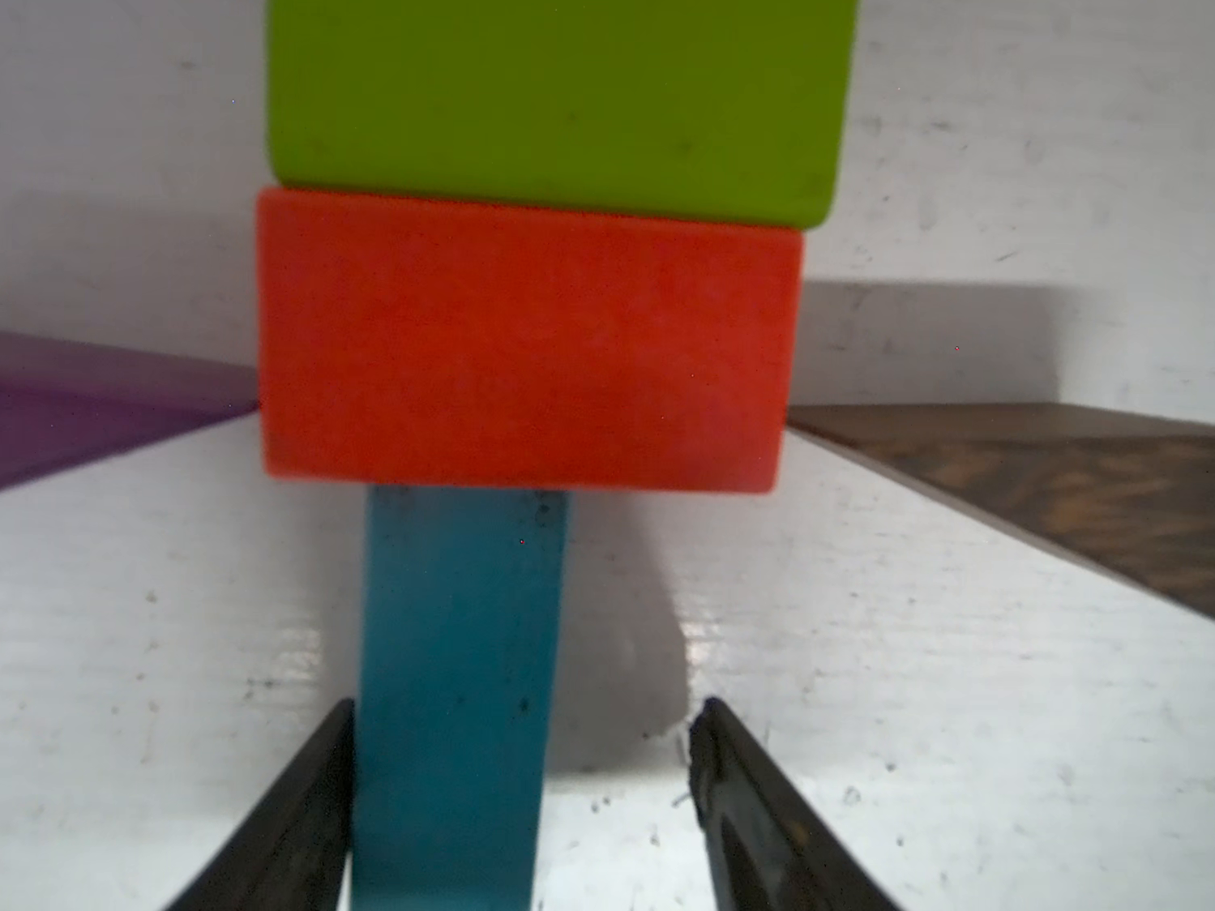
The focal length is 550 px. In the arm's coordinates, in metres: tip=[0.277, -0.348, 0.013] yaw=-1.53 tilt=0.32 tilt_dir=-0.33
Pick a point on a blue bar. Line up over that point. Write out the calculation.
Blue bar: pixel (456, 653)
Going straight down, the gripper lands at: (528, 723)
Offset right in the picture ~ -0.012 m
Offset up in the picture ~ 0.020 m
Picture right, in the arm's axes = (cos(yaw), sin(yaw)) = (cos(-1.53), sin(-1.53)) = (0.041, -0.999)
Picture up, in the arm's axes = (-sin(yaw), cos(yaw)) = (0.999, 0.041)
Move = offset right * picture right + offset up * picture up = -0.012 * (0.041, -0.999) + 0.020 * (0.999, 0.041) = (0.019, 0.013) m
Target = tip + move = (0.277, -0.348) + (0.019, 0.013) = (0.296, -0.335) m
Distance to move = sqrt(0.019**2 + 0.013**2) = 0.023 m
Already lined up (within 0.02 m)? 0.023 >= 0.02, so no
